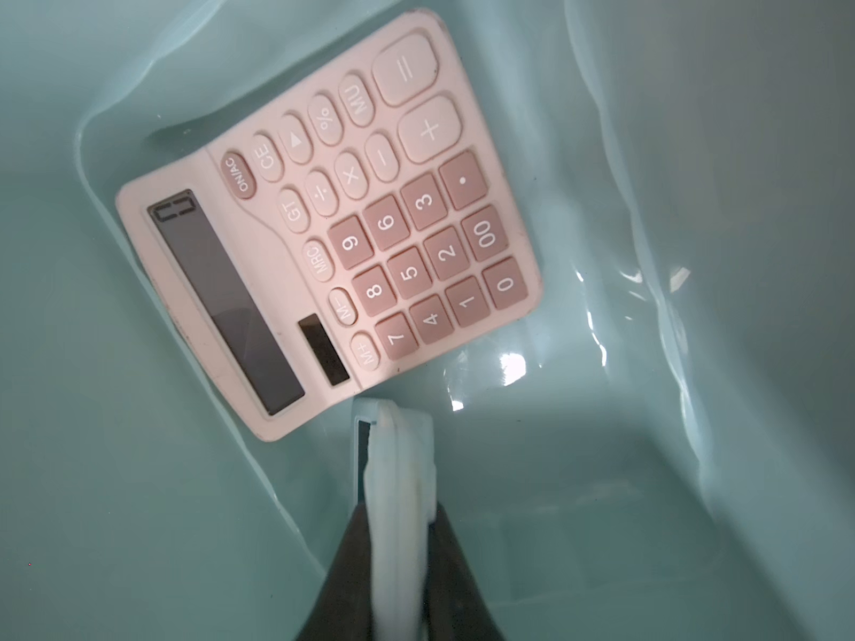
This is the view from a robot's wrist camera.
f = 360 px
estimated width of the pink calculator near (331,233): 14 cm
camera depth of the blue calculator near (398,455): 8 cm
